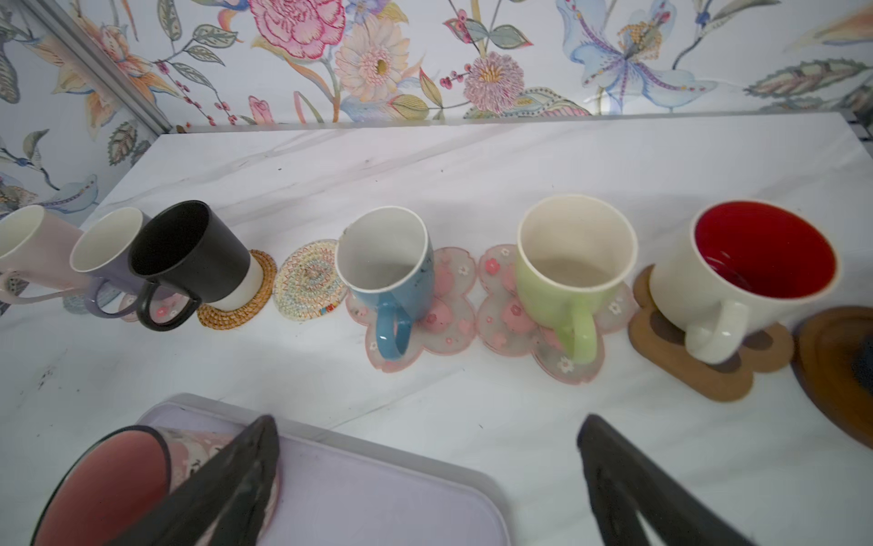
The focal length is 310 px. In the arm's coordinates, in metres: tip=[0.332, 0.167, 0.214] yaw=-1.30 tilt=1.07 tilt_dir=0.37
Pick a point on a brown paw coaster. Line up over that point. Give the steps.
Brown paw coaster: pixel (660, 344)
Going straight down, the gripper lands at: (466, 461)
Offset right in the image ≈ 0.181 m
Offset up in the image ≈ 0.079 m
Image right, in the arm's axes = (cos(yaw), sin(yaw)) = (cos(-1.30), sin(-1.30)) = (0.267, -0.964)
Image up, in the arm's axes = (-sin(yaw), cos(yaw)) = (0.964, 0.267)
Move = offset right × image right + offset up × image up = 0.181 × (0.267, -0.964) + 0.079 × (0.964, 0.267) = (0.124, -0.153) m
Target = tip + move = (0.332, 0.167) + (0.124, -0.153) = (0.456, 0.014) m
Distance to move = √(0.124² + (-0.153)²) = 0.197 m
Lined up to begin with (within 0.02 m)? 0.197 ≥ 0.02, so no
